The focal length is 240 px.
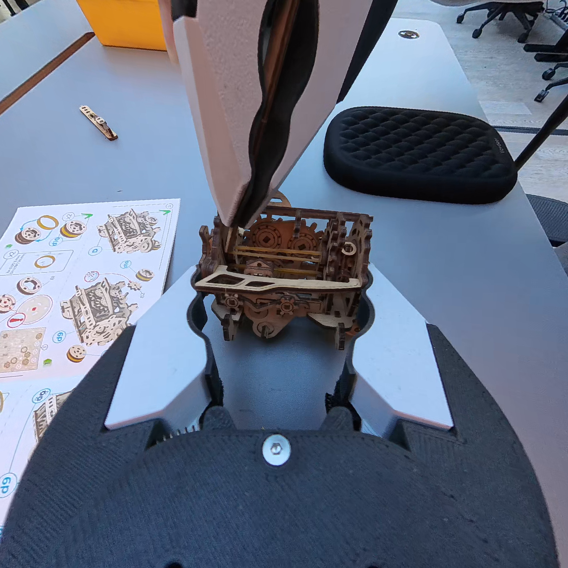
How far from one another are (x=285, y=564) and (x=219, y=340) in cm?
13.3

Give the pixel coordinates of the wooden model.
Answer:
[282, 277]

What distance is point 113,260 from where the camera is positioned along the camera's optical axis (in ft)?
0.62

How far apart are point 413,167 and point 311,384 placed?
0.692 feet

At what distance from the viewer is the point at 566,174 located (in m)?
1.35

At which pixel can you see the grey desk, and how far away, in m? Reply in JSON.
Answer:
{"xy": [430, 277], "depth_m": 0.188}

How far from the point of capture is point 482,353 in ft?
0.53

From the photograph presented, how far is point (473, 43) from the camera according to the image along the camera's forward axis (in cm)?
219.3

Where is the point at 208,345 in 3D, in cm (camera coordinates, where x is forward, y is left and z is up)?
(8.0, 2.5, -2.1)

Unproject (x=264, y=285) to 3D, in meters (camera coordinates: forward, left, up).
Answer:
(0.110, 0.009, -0.001)

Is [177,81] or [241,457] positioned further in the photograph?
[177,81]

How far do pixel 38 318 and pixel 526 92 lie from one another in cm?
293.0

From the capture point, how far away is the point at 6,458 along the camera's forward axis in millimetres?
125

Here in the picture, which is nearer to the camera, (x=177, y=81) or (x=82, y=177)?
(x=82, y=177)

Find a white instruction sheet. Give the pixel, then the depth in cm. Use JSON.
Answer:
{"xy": [76, 277], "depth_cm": 17.9}

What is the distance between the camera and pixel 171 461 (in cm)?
4.8

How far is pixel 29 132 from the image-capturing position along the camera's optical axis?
26.5cm

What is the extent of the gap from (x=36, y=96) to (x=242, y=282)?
0.42m

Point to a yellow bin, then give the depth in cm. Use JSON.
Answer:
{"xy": [123, 24], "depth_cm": 34.3}

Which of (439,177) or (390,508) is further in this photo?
(439,177)

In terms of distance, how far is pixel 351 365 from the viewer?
72mm
